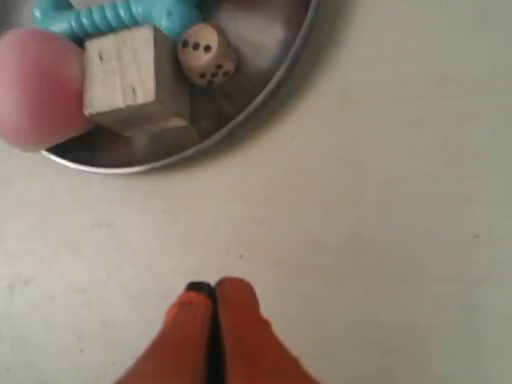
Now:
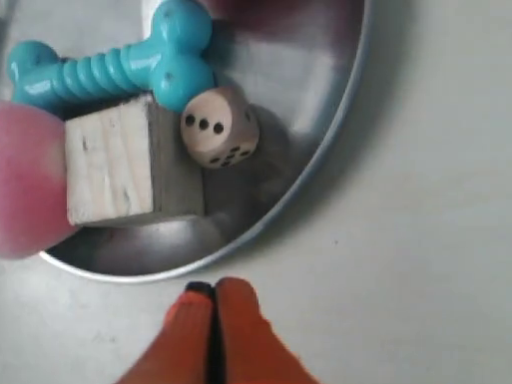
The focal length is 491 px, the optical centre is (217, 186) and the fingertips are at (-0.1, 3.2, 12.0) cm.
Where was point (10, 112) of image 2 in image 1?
[41, 32]
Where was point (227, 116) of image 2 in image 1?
[214, 39]
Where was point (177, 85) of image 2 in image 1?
[175, 20]
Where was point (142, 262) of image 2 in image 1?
[135, 159]
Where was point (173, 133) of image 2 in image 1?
[171, 53]
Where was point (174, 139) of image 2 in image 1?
[172, 57]
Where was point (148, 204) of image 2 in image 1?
[151, 97]
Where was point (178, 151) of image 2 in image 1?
[174, 66]
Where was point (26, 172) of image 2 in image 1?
[52, 74]
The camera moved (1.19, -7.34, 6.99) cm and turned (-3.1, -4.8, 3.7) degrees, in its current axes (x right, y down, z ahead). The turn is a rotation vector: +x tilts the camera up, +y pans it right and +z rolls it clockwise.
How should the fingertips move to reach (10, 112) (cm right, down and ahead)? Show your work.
In image 1: (41, 32)
Lens distortion: small
Corrected for the turn = (41, 32) rotated by (3.1, 4.8, -3.7) degrees = (73, 17)
Shift in y = 17 - 112 = -95 px
Pixels from centre = 17 - 186 = -169 px
Depth = (focal length * move down - pixels from centre * move ahead) / shift = (491 * (-7.34) - (-169) * 6.99) / (-95) = (-3603.94 - (-1181.31)) / (-95) = -2422.63 / (-95) = 25.5 cm
Right of the camera ≈ -10.6 cm
Down from the camera ≈ -3.8 cm
From the fingertips = (right, down, depth) - fingertips = (-10.6, -3.8, 25.5) - (-0.1, 3.2, 12.0) = (-10.5, -7.0, 13.5) cm
Is that point where the fingertips would close? no
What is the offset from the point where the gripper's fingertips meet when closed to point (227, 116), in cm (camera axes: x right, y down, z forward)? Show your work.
In image 1: (214, 39)
Lens distortion: small
Corrected for the turn = (214, 39) rotated by (3.1, 4.8, -3.7) degrees = (245, 8)
Shift in y = 8 - 116 = -108 px
Pixels from centre = 8 - 186 = -178 px
Depth = (focal length * move down - pixels from centre * move ahead) / shift = (491 * (-7.34) - (-178) * 6.99) / (-108) = (-3603.94 - (-1244.22)) / (-108) = -2359.72 / (-108) = 21.8 cm
Right of the camera = (x - centre x) * depth / focal length = (227 - 217) * 21.8 / 491 = 0.4 cm
Down from the camera = (y - centre y) * depth / focal length = (116 - 186) * 21.8 / 491 = -3.1 cm
From the fingertips = (right, down, depth) - fingertips = (0.4, -3.1, 21.8) - (-0.1, 3.2, 12.0) = (0.5, -6.3, 9.8) cm
Is that point where the fingertips would close? no
